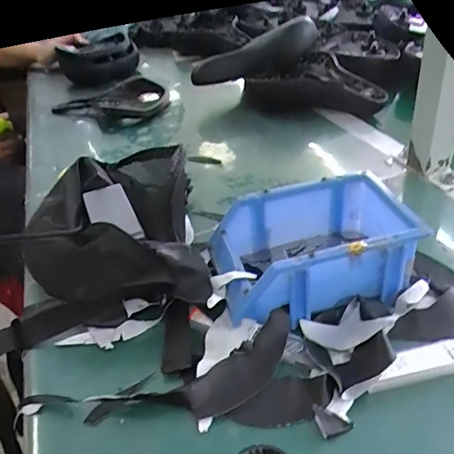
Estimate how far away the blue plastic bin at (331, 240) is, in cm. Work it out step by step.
Opposite edges: (218, 273), (422, 220)
Physical size ≈ 20.4 cm
Size in the image = √((422 - 218)² + (273 - 220)²) = 211 px
Focal length ≈ 460 px
Depth = focal length × physical size / size in the image = 460 × 20.4 / 211 = 44.5 cm
